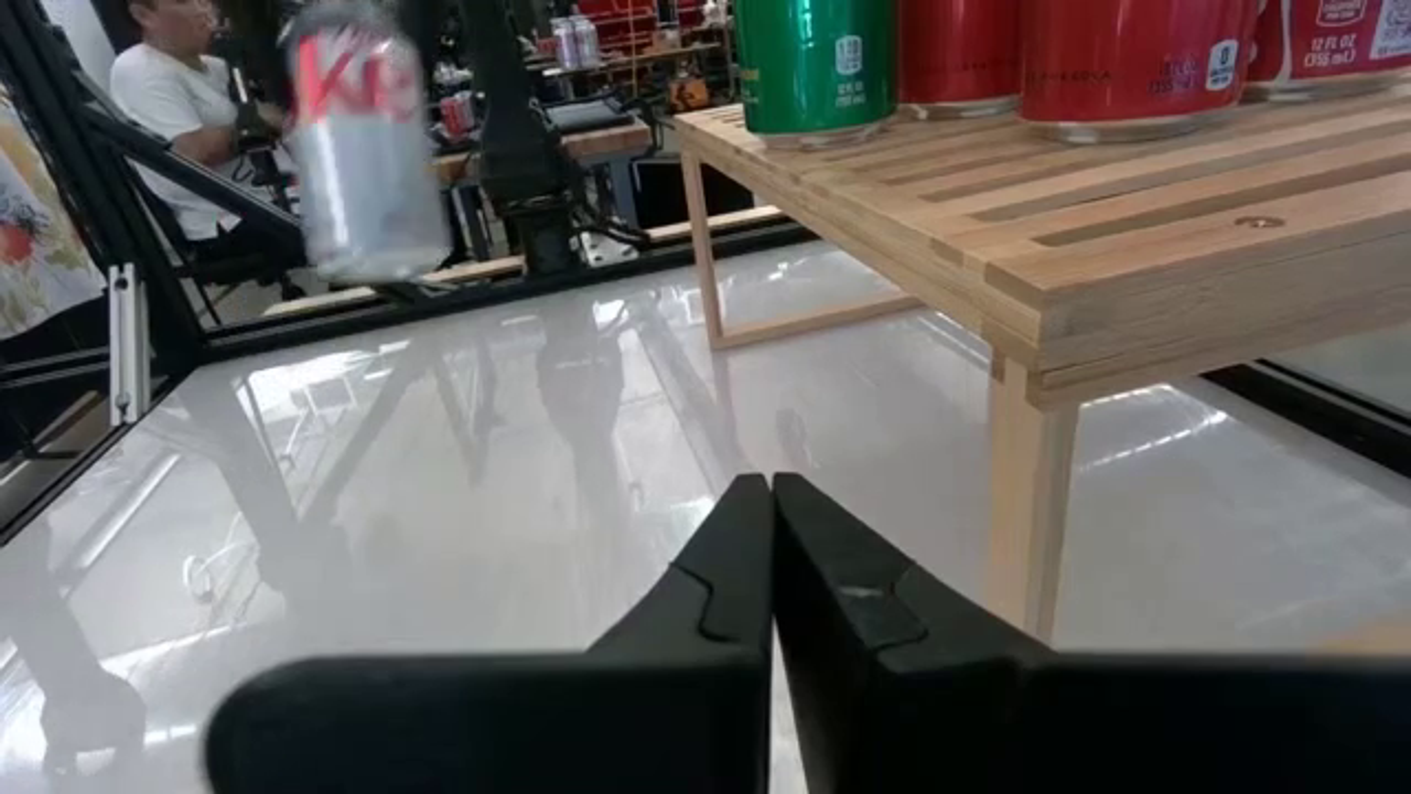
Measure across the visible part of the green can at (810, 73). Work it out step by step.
Real span ≈ 6.2 cm
Opposite edges: (741, 73), (894, 73)
Span in pixels = 894 - 741 = 153 px
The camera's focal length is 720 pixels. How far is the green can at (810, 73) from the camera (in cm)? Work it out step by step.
Depth = focal length · real span / span in pixels = 720 · 6.2 / 153 = 29.2 cm
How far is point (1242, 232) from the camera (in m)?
0.145
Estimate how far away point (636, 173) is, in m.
2.379
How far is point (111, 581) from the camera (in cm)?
39.9
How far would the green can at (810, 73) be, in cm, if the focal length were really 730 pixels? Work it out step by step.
Depth = focal length · real span / span in pixels = 730 · 6.2 / 153 = 29.6 cm
